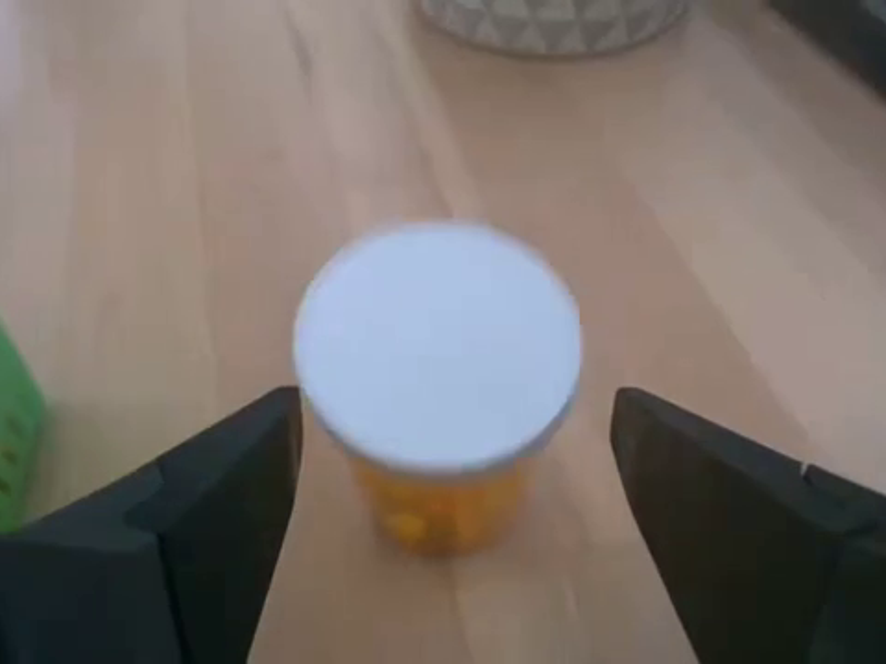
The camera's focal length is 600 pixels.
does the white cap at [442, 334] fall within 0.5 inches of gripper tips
No.

